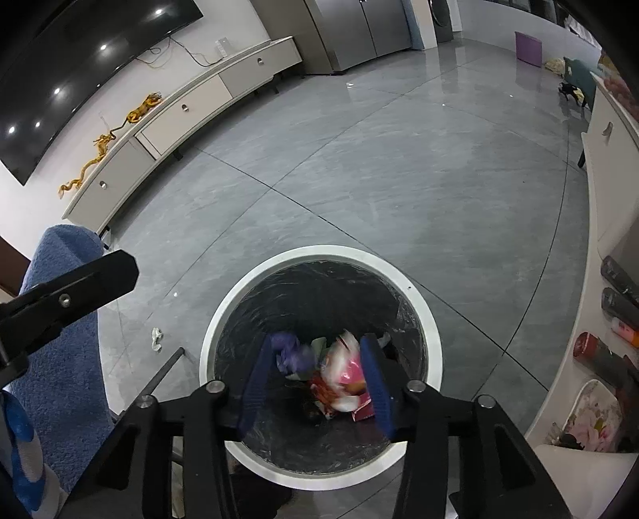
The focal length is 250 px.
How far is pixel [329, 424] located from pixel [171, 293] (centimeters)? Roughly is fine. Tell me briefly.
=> The actual distance between pixel [329, 424] and pixel [171, 293] is close to 66cm.
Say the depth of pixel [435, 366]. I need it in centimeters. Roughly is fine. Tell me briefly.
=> The camera is separated from pixel [435, 366] by 18cm.
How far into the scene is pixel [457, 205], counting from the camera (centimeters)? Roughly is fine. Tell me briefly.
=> From the viewpoint of this photo, pixel [457, 205] is 53cm away.
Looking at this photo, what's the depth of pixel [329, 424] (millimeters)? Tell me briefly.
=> Measured from the camera, pixel [329, 424] is 310mm away.
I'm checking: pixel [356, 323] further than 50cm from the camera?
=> no
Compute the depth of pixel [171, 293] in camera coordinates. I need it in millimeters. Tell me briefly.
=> Relative to the camera, pixel [171, 293] sits at a depth of 717mm.
